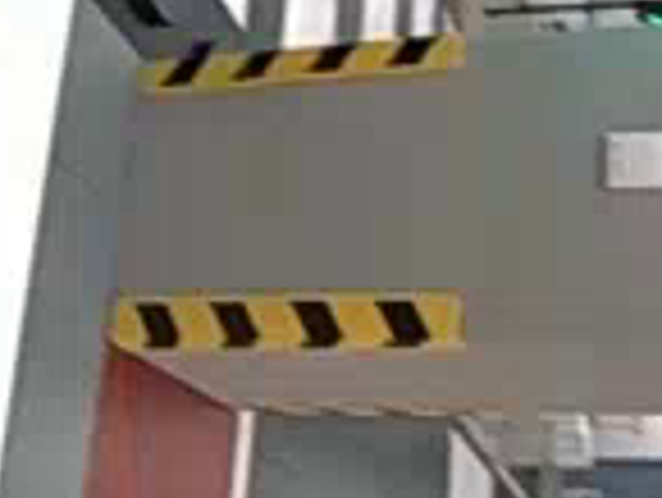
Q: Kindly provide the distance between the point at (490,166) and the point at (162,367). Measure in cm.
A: 95.5 cm
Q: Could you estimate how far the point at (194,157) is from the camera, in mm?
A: 2325 mm
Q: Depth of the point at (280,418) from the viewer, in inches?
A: 133.8 in
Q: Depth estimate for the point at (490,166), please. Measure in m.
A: 2.107 m
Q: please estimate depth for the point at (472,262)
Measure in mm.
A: 2037 mm
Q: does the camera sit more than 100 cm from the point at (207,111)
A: yes
